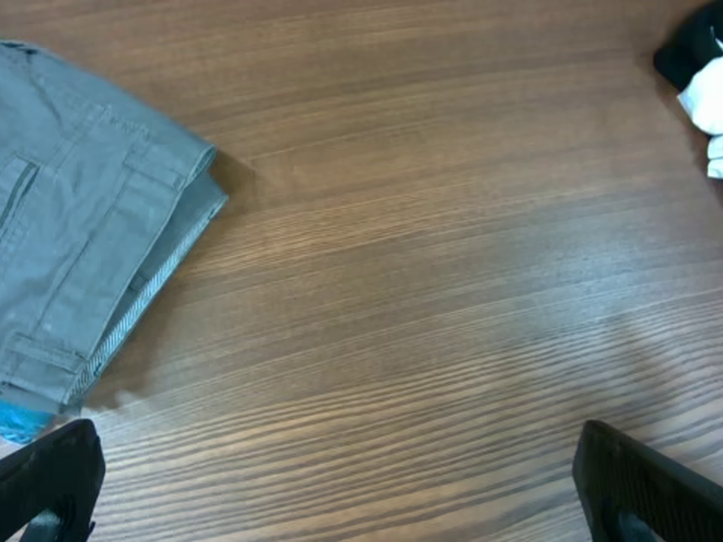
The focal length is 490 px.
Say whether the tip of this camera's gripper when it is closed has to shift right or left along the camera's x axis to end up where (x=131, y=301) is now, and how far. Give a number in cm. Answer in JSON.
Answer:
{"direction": "left", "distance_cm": 17.0}

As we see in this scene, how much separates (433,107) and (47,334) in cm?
39.2

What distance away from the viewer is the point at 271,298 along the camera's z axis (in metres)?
0.42

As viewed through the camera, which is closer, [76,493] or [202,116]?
[76,493]

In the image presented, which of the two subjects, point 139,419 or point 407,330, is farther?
point 407,330

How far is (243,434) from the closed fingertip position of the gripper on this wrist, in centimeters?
33.0

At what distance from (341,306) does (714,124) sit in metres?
0.44

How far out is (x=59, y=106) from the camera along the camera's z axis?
35.3 centimetres

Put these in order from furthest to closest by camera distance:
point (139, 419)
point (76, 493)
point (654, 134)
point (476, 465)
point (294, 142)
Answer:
point (654, 134), point (294, 142), point (476, 465), point (139, 419), point (76, 493)

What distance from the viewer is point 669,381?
47.2 cm

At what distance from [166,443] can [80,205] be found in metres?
0.20

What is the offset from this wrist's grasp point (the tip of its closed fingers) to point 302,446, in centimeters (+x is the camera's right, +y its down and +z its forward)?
(-4.5, 11.1, 30.7)

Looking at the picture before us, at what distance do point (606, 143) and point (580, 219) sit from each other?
0.307 feet

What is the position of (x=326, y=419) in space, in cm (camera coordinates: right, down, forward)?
(-3.0, 12.5, 41.0)

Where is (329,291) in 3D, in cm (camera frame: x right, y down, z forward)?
(-3.0, 1.8, 43.4)

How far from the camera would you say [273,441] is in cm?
39.9

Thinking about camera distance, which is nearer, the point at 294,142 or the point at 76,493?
the point at 76,493

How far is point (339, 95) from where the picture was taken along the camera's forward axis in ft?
1.57

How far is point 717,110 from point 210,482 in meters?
0.61

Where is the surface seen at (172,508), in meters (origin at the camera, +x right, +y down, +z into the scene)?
(-0.149, 0.186, 0.375)

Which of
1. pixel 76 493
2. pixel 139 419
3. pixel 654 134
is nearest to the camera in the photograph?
pixel 76 493

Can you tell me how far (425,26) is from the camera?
51.4cm

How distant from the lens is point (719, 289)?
19.81 inches

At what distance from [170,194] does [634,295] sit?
43.5cm

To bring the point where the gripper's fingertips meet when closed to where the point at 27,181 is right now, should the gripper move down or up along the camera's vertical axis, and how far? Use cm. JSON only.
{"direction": "up", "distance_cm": 9.7}

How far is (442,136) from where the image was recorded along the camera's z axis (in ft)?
1.60

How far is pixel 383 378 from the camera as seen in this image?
1.396 feet
